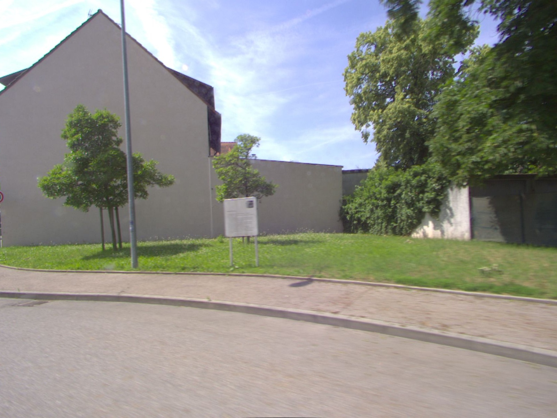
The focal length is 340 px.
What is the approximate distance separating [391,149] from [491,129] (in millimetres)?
16828

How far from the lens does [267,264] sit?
8436mm

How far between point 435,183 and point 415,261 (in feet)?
22.8

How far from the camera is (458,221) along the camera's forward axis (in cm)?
1260

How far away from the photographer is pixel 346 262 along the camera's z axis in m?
7.97

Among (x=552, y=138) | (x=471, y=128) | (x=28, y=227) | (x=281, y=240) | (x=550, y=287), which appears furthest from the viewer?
(x=28, y=227)

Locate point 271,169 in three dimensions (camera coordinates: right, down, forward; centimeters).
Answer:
(-42, -217, 1948)

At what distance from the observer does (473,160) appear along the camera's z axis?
9.41 m

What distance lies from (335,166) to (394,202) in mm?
5879

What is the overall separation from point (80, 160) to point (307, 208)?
40.0ft

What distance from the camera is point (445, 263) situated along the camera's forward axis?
7.31 meters

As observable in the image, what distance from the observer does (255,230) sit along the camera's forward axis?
8.40 m

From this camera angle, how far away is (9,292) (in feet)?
23.9

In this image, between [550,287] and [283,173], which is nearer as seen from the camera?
[550,287]

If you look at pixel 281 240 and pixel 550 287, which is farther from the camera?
pixel 281 240

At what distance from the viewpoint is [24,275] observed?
914 cm

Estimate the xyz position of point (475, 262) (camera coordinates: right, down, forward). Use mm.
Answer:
(4118, 1083, 7104)

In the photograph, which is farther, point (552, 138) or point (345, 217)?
point (345, 217)

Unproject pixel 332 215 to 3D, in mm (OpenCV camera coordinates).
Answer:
(3313, 380, 20738)

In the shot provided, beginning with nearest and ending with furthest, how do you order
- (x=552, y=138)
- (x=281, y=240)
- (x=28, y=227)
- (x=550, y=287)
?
(x=550, y=287) < (x=552, y=138) < (x=281, y=240) < (x=28, y=227)

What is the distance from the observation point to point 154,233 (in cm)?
1811

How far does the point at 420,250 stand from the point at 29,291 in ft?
29.6

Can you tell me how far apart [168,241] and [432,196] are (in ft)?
36.2
